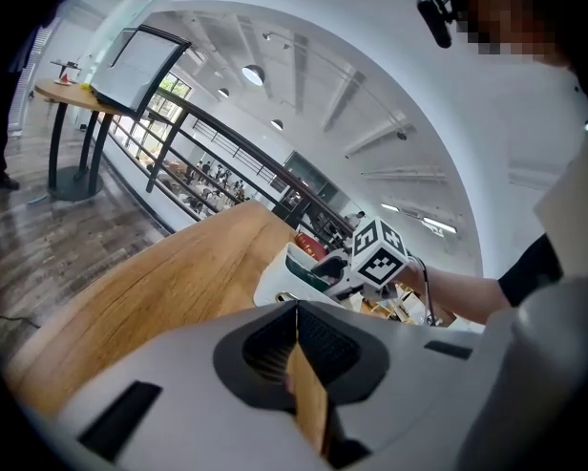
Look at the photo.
What's the distance to the spot at pixel x=237, y=141 from the camera position in centimeters? Spell it out. Answer: eighty-eight centimetres
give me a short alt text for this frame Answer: Fisheye view over a gripper of a wooden tabletop, with a person's arm beside a cube covered in black-and-white markers.
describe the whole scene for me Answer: It's a wide fisheye view from a gripper with grey and black parts in the foreground, looking across a wooden tabletop. A person's arm reaches in from the right near a white cube with black fiducial patterns and a white container. Behind that is a bright room with a dark railing, hanging lamps, a white ceiling and a small round table on the left.
i need the depth for the spot at pixel x=273, y=127
Answer in centimeters. Spell it out. Answer: four hundred seventy-five centimetres
what is distance of the spot at pixel x=292, y=183 to the camera
Answer in centimeters. Spell it out. Answer: ninety-nine centimetres
How far from the camera would you say the point at pixel x=278, y=280 is in centimeters? Spell it out. Answer: twenty-three centimetres
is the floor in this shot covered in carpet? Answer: No, the visible floor is wood-look planking.
